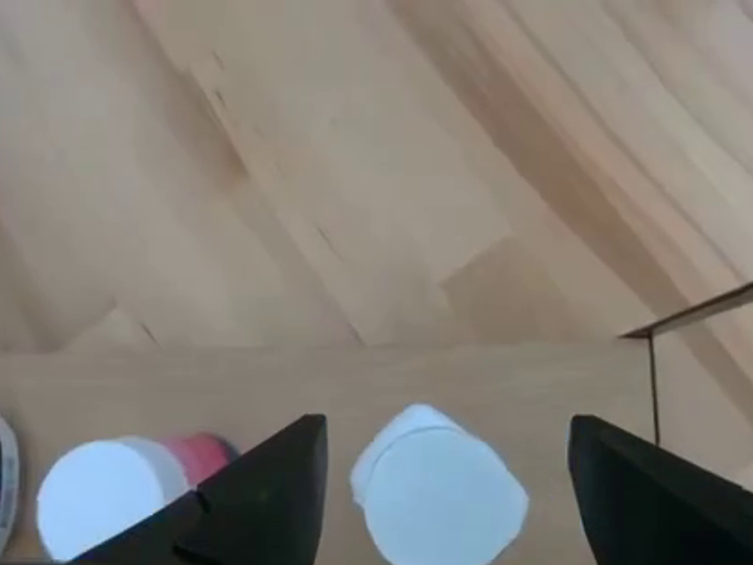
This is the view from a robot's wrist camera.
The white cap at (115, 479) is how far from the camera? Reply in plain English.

Somewhere near 16.5 cm.

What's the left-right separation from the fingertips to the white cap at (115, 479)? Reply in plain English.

Roughly 8.9 cm left for the white cap at (115, 479).

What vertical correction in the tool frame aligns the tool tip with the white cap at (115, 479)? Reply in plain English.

The white cap at (115, 479) is 4.0 cm down.

